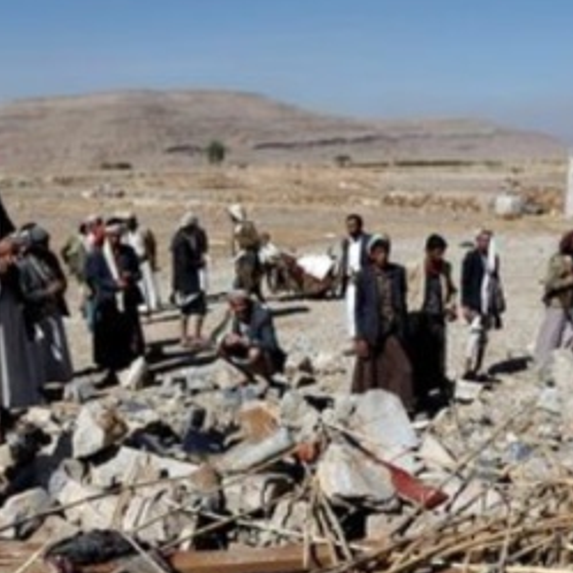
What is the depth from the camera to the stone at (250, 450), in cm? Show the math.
Opposite edges: (217, 468), (293, 438)
Physical size across the line of sight: about 38.7 cm
Size in pixels = sqrt((293 - 217)^2 + (468 - 438)^2) = 82 px
Focal length: about 920 px
Depth = focal length * physical size / size in pixels = 920 * 38.7 / 82 = 434.2 cm
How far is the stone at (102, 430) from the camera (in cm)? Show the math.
Opposite edges: (95, 400), (95, 459)
Physical size across the line of sight: about 30.9 cm
Size in pixels = 459 - 400 = 59 px
Depth = focal length * physical size / size in pixels = 920 * 30.9 / 59 = 481.8 cm
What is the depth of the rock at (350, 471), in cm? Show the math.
Opposite edges: (319, 458), (393, 499)
Physical size across the line of sight: about 34.8 cm
Size in pixels = sqrt((393 - 319)^2 + (499 - 458)^2) = 85 px
Depth = focal length * physical size / size in pixels = 920 * 34.8 / 85 = 376.7 cm
